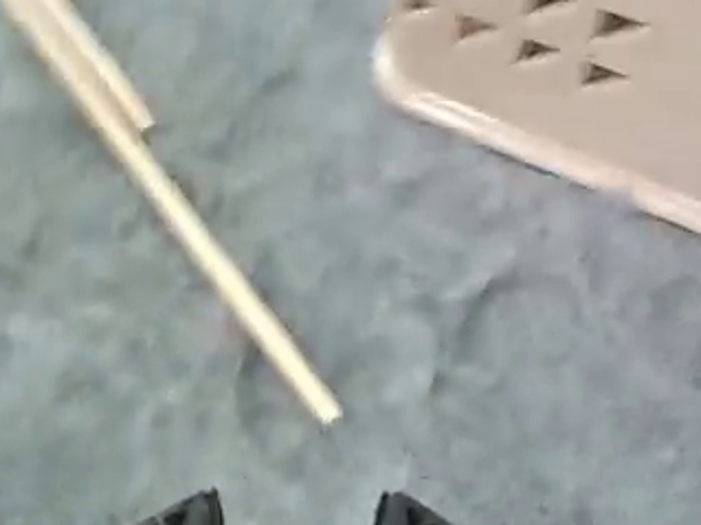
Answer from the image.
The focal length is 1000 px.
* **distance camera to the spot at pixel (605, 27) (mm):** 238
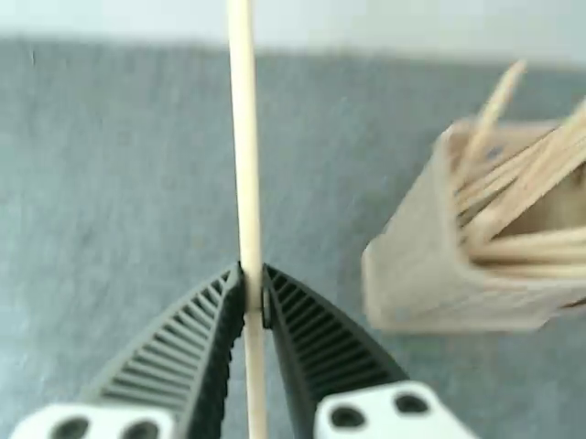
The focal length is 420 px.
* **distance camera to the spot at pixel (497, 78) (mm):** 424
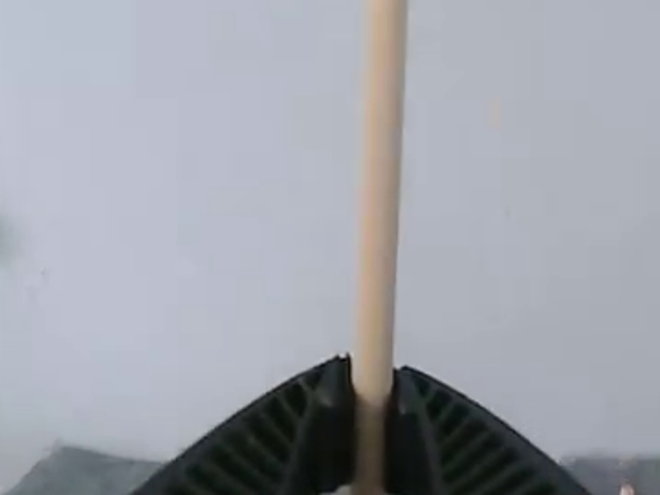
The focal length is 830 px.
* **distance camera to the spot at pixel (149, 252) (mm):** 580
